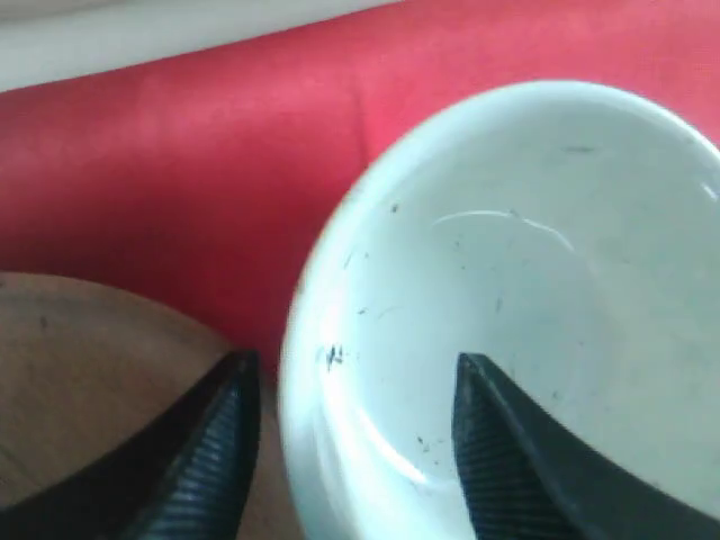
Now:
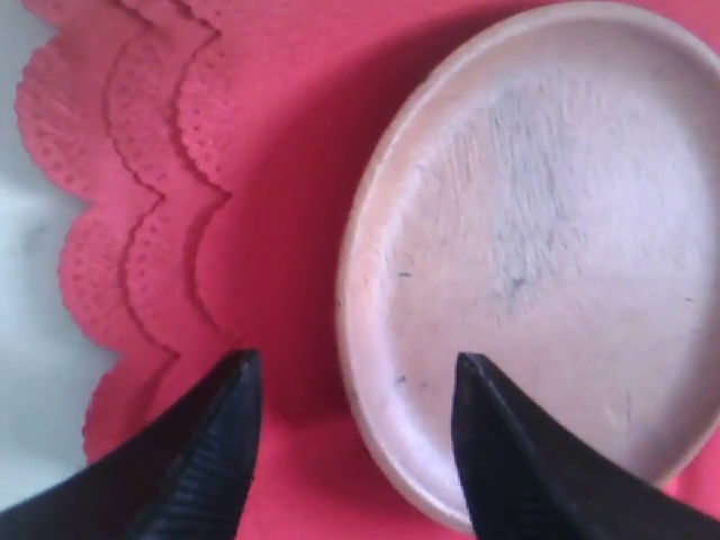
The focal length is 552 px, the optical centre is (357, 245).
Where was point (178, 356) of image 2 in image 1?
out of view
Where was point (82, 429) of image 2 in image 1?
out of view
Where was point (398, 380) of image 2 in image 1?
out of view
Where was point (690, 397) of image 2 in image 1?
out of view
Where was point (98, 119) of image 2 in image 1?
out of view
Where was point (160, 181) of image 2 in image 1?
out of view
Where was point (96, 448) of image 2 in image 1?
out of view
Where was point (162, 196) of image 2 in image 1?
out of view
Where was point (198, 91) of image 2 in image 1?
out of view
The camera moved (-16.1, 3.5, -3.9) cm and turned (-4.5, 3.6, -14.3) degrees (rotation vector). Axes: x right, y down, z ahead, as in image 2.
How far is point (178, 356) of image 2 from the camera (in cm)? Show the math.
In image 1: out of view, so can't triangulate
Depth ≈ 13.2 cm
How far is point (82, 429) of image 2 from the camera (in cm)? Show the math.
In image 1: out of view, so can't triangulate
Depth ≈ 13.1 cm
